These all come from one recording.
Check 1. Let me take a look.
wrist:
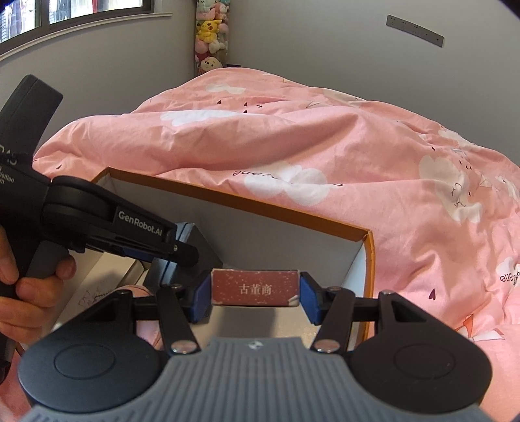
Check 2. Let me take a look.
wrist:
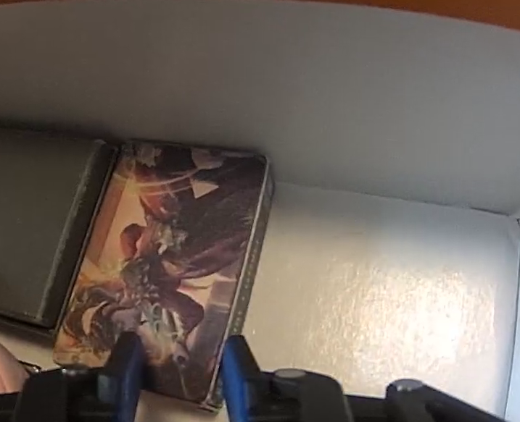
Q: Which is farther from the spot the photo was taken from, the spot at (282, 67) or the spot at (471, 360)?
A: spot at (471, 360)
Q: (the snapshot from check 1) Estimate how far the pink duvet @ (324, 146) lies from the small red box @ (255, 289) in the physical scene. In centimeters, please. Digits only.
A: 31.0
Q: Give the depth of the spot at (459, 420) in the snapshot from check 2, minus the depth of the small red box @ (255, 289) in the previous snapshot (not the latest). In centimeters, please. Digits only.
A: -5.3
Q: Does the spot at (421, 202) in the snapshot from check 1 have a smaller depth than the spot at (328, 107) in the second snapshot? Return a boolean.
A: false
